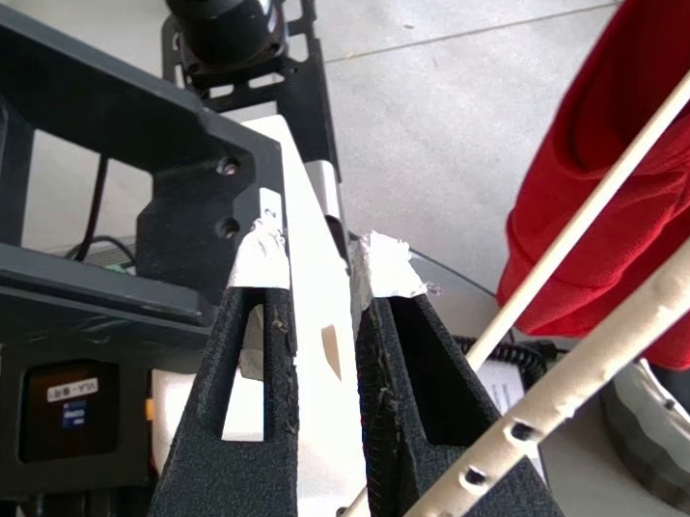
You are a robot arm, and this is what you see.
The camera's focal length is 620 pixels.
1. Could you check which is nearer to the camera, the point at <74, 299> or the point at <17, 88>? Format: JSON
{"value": "point at <74, 299>"}
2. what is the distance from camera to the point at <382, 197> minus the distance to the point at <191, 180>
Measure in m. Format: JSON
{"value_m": 0.800}
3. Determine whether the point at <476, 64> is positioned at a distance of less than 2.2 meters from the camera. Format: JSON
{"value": true}
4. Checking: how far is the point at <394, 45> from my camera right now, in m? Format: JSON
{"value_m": 1.169}
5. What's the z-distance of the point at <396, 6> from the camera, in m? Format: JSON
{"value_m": 1.210}
